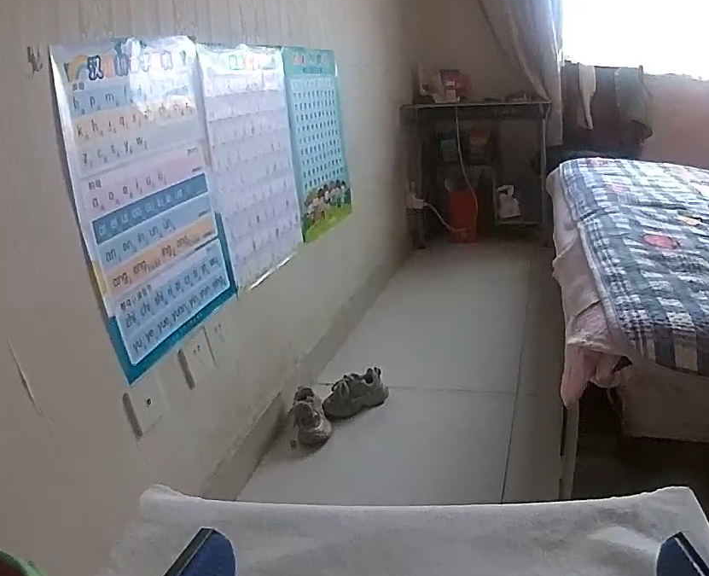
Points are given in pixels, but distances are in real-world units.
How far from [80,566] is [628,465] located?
847 mm

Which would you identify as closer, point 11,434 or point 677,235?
point 11,434

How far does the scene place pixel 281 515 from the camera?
0.433m

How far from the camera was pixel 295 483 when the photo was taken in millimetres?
1123

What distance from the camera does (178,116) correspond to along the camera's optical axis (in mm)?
973

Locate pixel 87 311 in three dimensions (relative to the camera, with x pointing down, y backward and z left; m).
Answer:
(0.017, -0.768, 0.430)

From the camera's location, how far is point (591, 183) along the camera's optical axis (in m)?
1.526

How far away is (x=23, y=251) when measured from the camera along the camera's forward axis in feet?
2.128

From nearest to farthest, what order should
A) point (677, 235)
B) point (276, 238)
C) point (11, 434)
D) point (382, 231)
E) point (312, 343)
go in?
point (11, 434) < point (677, 235) < point (276, 238) < point (312, 343) < point (382, 231)

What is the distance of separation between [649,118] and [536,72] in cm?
65.4

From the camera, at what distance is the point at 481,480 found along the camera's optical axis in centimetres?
103.1

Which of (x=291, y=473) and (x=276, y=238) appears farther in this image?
(x=276, y=238)

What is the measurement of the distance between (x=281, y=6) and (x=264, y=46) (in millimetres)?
180

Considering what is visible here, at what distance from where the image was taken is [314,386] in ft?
4.943

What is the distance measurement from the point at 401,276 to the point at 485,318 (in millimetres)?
585

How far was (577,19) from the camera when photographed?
7.835 feet

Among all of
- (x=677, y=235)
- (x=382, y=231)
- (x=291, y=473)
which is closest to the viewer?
(x=677, y=235)

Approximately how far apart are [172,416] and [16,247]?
0.466m

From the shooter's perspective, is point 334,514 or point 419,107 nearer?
point 334,514

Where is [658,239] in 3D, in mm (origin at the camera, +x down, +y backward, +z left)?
(-119, -910, -585)

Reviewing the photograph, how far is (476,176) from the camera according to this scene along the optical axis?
267.7 cm

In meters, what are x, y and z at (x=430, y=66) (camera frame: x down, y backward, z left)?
(-1.225, -2.690, -0.365)

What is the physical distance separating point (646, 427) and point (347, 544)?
17.34 inches
